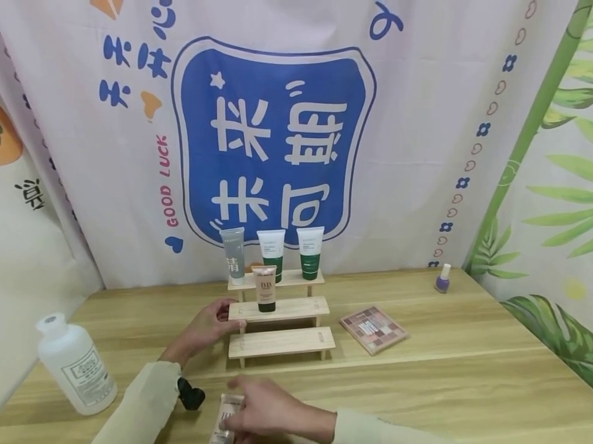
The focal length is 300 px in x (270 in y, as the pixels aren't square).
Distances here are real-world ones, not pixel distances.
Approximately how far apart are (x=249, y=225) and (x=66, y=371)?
0.435 metres

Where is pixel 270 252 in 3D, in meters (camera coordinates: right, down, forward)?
(-0.053, 0.067, 0.579)

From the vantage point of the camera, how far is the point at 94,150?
0.585 meters

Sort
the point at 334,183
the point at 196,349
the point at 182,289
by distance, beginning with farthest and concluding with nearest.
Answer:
the point at 182,289
the point at 334,183
the point at 196,349

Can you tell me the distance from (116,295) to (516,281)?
3.220 ft

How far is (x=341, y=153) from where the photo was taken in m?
0.656

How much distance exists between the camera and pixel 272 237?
570mm

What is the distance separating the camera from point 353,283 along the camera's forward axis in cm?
79.0

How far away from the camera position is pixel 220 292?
2.507ft

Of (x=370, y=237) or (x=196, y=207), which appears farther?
(x=370, y=237)

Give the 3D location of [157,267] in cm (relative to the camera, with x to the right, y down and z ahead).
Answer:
(-36.3, 13.4, 75.9)

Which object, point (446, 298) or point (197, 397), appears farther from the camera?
point (446, 298)

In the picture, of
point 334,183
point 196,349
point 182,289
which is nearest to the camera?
point 196,349

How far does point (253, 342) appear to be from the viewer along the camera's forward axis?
1.846ft

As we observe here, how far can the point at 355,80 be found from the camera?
0.567 meters

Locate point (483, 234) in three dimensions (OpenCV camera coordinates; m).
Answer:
(0.484, 0.037, 0.796)

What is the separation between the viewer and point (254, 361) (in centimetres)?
57.1

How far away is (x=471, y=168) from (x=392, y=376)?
53.4 cm

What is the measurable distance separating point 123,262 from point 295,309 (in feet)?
1.531

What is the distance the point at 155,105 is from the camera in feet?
1.810

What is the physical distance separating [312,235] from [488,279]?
0.519 m

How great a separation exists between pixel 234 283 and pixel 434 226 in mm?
539

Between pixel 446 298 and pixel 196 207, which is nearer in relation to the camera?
pixel 196 207
